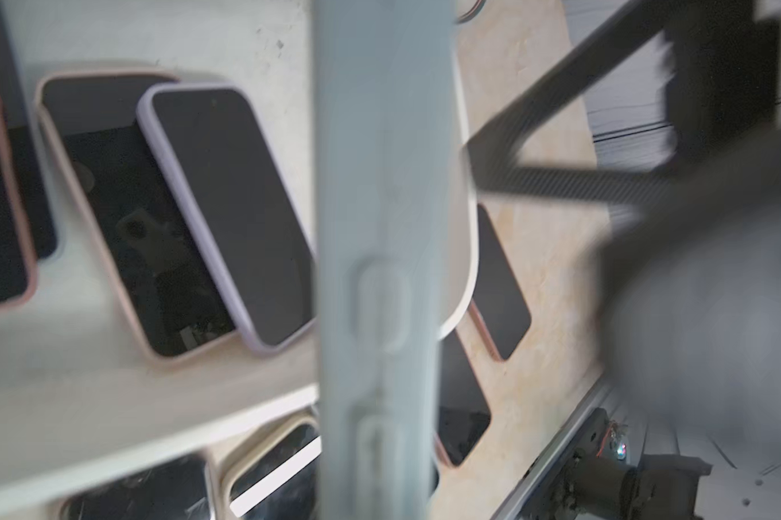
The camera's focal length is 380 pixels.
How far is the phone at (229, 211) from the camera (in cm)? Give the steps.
True size ≈ 6.9 cm
Opposite edges: (190, 230), (284, 185)
Apparent size = √((284 − 190)² + (230 − 185)²) = 104 px
Distance from the camera = focal length × true size / apparent size = 380 × 6.9 / 104 = 25.2 cm
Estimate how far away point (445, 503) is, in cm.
35.3
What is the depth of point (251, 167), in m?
0.248
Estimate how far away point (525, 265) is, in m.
0.441
